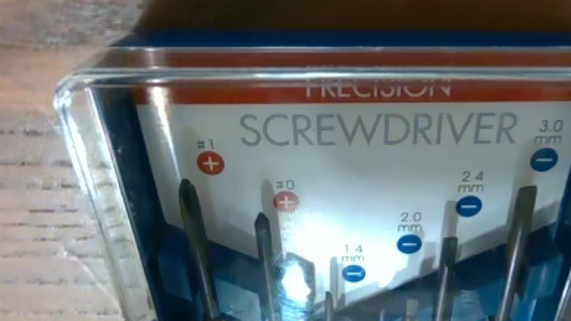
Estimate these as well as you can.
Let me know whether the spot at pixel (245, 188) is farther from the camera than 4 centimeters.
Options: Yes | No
Yes
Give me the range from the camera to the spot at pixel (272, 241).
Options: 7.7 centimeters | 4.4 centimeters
7.7 centimeters
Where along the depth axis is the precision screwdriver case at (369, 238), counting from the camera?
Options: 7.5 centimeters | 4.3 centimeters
7.5 centimeters
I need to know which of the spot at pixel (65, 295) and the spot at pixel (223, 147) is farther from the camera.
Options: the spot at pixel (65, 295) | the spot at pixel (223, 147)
the spot at pixel (65, 295)
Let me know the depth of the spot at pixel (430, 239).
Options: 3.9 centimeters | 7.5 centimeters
7.5 centimeters
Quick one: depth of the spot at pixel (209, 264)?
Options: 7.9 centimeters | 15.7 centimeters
7.9 centimeters
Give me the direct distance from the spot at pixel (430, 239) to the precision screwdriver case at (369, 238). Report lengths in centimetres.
1.0 centimeters
